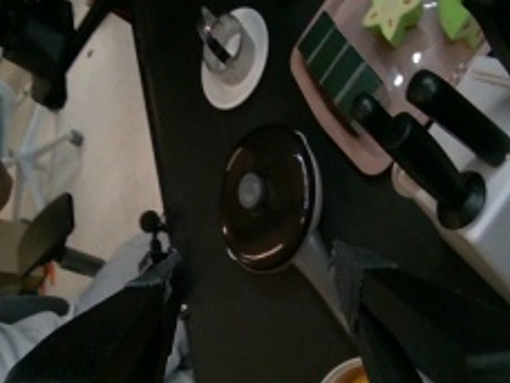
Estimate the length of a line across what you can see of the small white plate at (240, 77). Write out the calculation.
Real span ≈ 7.6 cm
Edge pixels: (202, 58), (267, 58)
Span in the image = 267 - 202 = 65 px
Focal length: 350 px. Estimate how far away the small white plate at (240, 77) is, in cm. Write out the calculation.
Distance from the camera = focal length × real span / span in the image = 350 × 7.6 / 65 = 40.9 cm
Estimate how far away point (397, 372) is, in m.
0.112
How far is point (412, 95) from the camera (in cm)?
15.5
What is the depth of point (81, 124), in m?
1.827
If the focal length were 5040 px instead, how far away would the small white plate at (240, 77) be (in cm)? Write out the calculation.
Distance from the camera = focal length × real span / span in the image = 5040 × 7.6 / 65 = 589.3 cm
